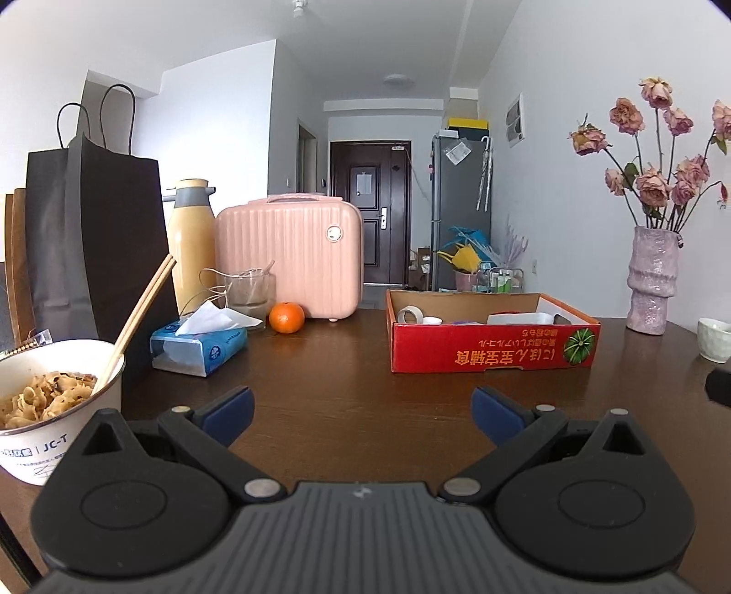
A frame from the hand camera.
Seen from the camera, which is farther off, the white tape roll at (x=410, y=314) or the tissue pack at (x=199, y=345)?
The white tape roll
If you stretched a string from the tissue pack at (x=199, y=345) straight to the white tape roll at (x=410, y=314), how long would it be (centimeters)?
38.3cm
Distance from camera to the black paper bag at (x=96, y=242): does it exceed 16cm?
Yes
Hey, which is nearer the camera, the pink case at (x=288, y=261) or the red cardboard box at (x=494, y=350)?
The red cardboard box
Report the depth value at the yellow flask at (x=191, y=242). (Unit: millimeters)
666mm
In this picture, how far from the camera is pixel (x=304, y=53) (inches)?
106.8in
